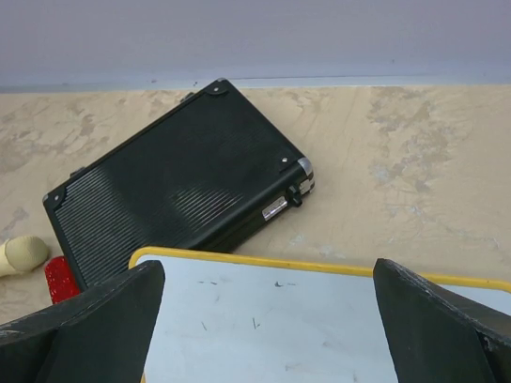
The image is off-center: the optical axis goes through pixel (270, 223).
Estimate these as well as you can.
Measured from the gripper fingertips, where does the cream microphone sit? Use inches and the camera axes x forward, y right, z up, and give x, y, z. (12.5, -12.5, -0.9)
